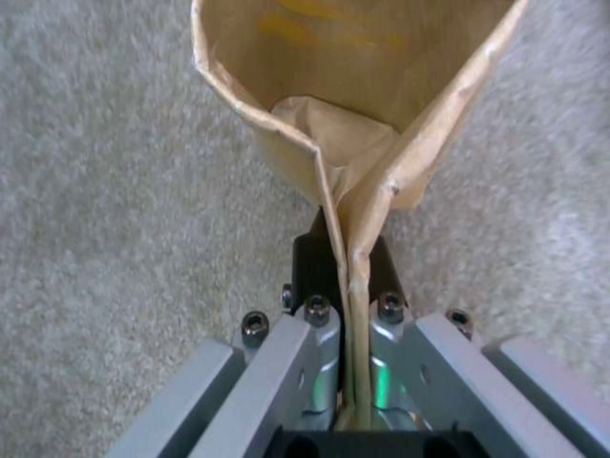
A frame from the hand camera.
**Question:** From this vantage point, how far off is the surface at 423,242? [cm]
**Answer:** 15.4

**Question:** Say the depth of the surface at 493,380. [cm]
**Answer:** 6.4

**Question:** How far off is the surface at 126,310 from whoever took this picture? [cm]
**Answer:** 17.6

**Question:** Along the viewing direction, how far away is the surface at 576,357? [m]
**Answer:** 0.137

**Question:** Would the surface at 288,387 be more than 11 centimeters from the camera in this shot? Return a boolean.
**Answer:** False

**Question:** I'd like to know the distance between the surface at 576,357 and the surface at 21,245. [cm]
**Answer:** 30.2

